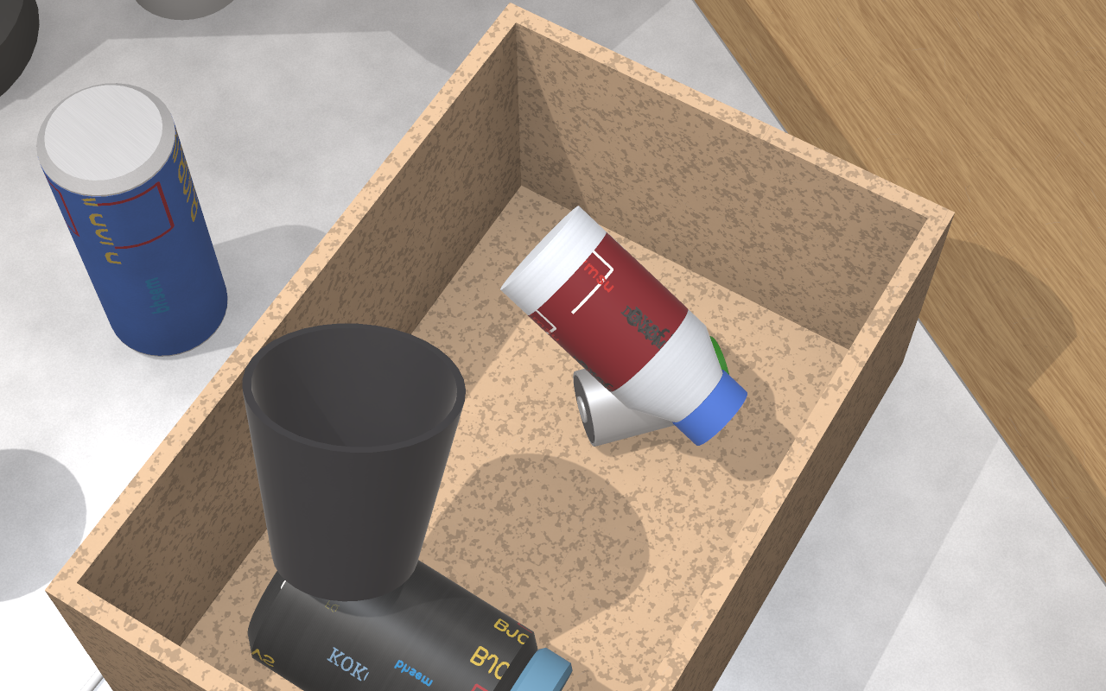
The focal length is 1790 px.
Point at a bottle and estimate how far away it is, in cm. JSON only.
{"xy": [625, 327], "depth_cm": 69.8}
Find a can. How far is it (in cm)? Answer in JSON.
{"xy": [134, 216], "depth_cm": 69.3}
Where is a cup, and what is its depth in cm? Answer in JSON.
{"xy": [350, 493], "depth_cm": 59.6}
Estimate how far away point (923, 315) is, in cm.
163.2
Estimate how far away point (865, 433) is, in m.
0.77
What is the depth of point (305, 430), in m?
0.65
